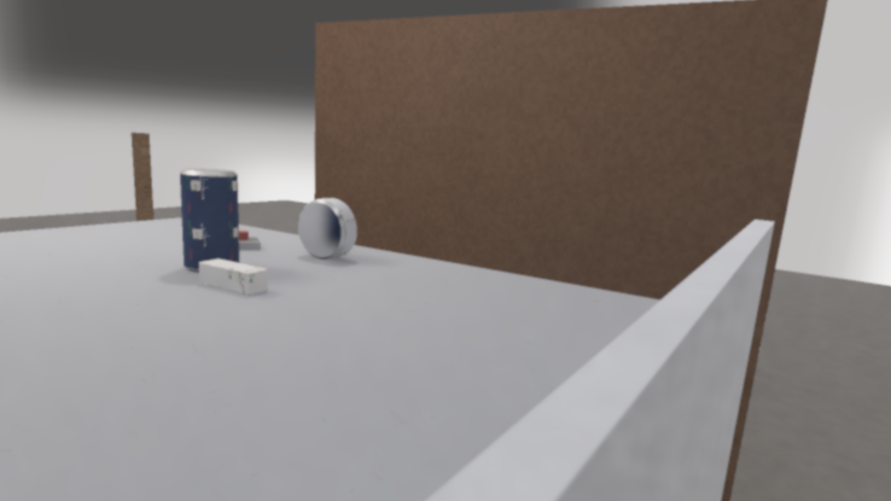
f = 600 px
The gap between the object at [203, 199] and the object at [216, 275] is 0.032 meters.
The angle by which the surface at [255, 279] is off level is 89°.
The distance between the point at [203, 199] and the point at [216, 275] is 0.105 meters.
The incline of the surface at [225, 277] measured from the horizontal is 90°.
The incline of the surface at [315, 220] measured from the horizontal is 90°.
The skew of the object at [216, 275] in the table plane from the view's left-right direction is 29°.
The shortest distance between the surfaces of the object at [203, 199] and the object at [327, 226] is 0.105 meters.
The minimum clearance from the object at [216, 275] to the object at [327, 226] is 0.173 meters.
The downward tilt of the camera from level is 10°.
